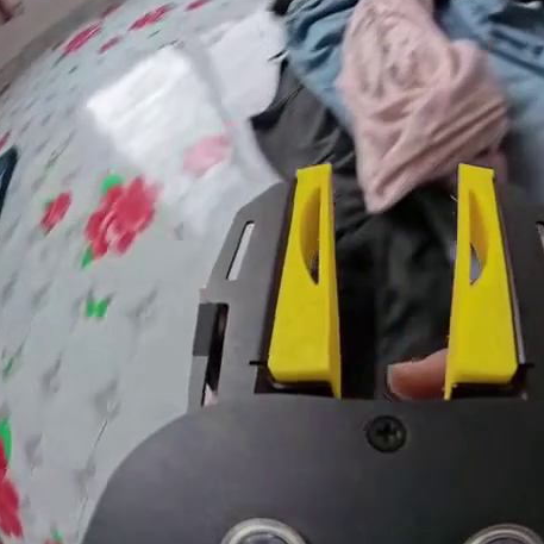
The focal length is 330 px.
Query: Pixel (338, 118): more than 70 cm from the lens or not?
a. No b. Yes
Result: a
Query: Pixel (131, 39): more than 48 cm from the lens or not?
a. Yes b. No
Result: a
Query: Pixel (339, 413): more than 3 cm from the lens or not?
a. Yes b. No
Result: a
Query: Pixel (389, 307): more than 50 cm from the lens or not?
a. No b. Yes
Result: a
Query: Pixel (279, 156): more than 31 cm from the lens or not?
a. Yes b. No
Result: a
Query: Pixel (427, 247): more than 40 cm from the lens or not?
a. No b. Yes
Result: a
